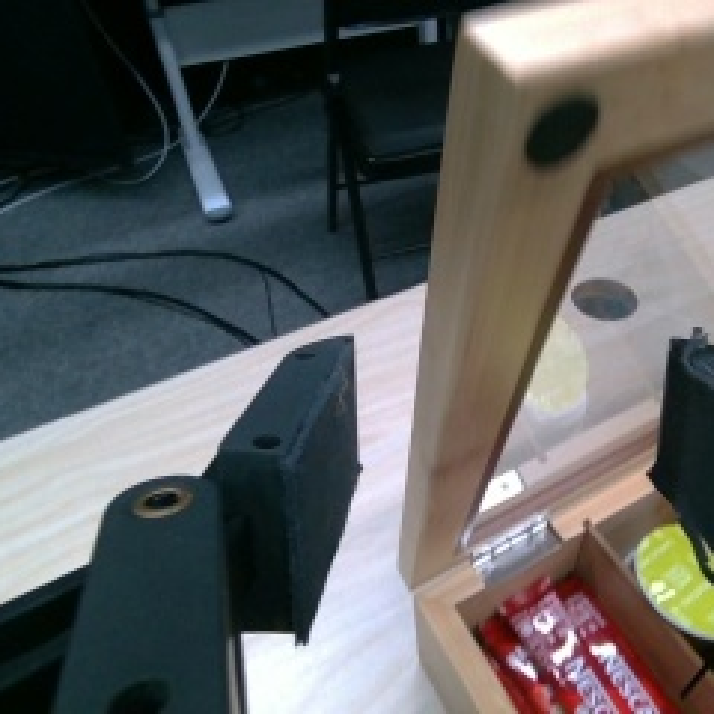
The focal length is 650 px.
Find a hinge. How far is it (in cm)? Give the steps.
Location: (522, 545)
Edge pixels: (476, 570), (552, 529)
Size in pixels = √((552 − 476)² + (570 − 529)²) = 86 px
Actual size ≈ 3.8 cm
Depth = focal length × actual size / size in pixels = 650 × 3.8 / 86 = 28.7 cm
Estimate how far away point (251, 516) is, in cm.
7.4
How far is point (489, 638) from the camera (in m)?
0.274
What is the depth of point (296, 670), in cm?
30.5
